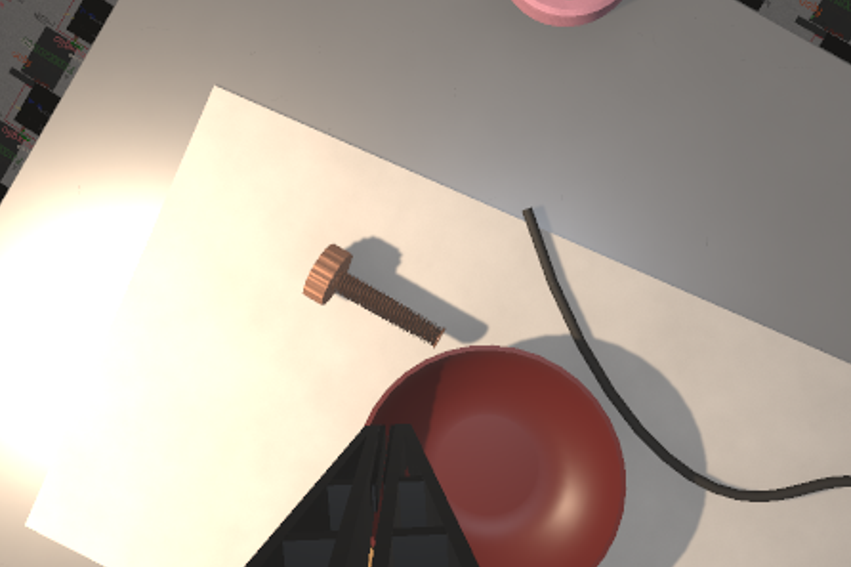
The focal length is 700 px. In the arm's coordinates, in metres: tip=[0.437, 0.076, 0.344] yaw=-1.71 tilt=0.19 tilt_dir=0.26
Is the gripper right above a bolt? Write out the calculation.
Bolt: pixel (338, 281)
Spot straight below the gripper: (456, 327)
Gap right in the image ≈ -0.071 m
Gap up in the image ≈ 0.034 m
Image right, in the arm's axes = (cos(yaw), sin(yaw)) = (cos(-1.71), sin(-1.71)) = (-0.139, -0.990)
Image up, in the arm's axes = (-sin(yaw), cos(yaw)) = (0.990, -0.139)
Move = gap right × image right + gap up × image up = -0.071 × (-0.139, -0.990) + 0.034 × (0.990, -0.139) = (0.044, 0.066) m
Goal = tip + move = (0.437, 0.076) + (0.044, 0.066) = (0.481, 0.142) m
Distance to move = √(0.044² + 0.066²) = 0.079 m
Lined up (within 0.02 m)? 0.079 ≥ 0.02, so no
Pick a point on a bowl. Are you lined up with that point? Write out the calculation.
Bowl: pixel (516, 466)
Spot straight below the gripper: (456, 327)
Gap right in the image ≈ 0.035 m
Gap up in the image ≈ -0.091 m
Image right, in the arm's axes = (cos(yaw), sin(yaw)) = (cos(-1.71), sin(-1.71)) = (-0.139, -0.990)
Image up, in the arm's axes = (-sin(yaw), cos(yaw)) = (0.990, -0.139)
Move = gap right × image right + gap up × image up = 0.035 × (-0.139, -0.990) + (-0.091) × (0.990, -0.139) = (-0.095, -0.022) m
Goal = tip + move = (0.437, 0.076) + (-0.095, -0.022) = (0.342, 0.054) m
Distance to move = √((-0.095)² + (-0.022)²) = 0.098 m
Lined up (within 0.02 m)? 0.098 ≥ 0.02, so no
